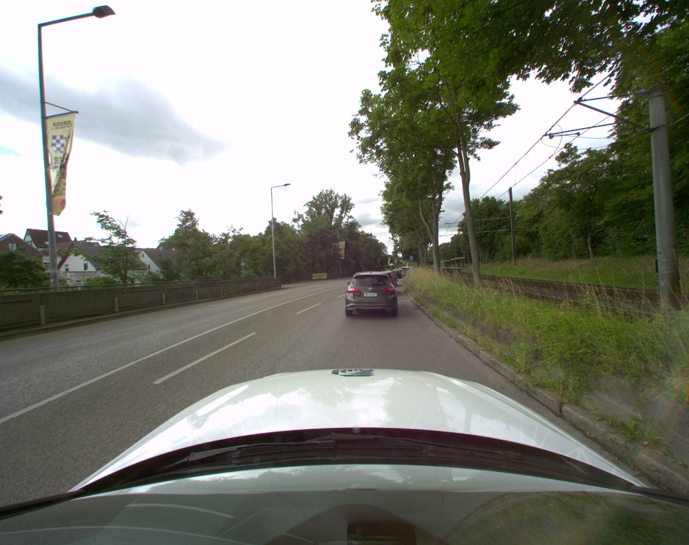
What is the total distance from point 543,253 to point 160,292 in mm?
37651

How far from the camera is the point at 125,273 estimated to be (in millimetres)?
18507

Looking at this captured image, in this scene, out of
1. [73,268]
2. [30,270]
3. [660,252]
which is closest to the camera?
[660,252]

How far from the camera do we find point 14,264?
1114 centimetres

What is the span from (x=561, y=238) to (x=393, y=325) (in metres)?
27.3

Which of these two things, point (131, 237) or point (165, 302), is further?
point (131, 237)

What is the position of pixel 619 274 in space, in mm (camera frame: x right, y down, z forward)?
(16462, 197, 15728)

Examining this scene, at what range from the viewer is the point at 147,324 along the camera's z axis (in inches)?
312

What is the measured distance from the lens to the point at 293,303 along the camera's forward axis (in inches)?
498

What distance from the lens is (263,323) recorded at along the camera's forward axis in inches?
305

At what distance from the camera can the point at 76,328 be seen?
7.54 meters

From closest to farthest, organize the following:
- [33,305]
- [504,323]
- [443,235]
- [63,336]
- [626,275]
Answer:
[504,323] < [63,336] < [33,305] < [626,275] < [443,235]

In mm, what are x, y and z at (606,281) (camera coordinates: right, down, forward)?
(15877, 630, 15910)

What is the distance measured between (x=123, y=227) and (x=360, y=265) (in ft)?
192

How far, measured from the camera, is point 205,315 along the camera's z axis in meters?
9.46

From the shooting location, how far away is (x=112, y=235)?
18605 mm

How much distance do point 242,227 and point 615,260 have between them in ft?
126

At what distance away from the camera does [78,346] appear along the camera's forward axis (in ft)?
18.6

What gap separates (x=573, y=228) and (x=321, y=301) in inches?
900

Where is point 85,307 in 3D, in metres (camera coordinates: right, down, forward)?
(-8.65, 1.18, 8.46)

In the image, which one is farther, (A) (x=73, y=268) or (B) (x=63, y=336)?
(A) (x=73, y=268)

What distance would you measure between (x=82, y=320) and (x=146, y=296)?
2776mm

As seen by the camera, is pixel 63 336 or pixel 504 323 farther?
pixel 63 336
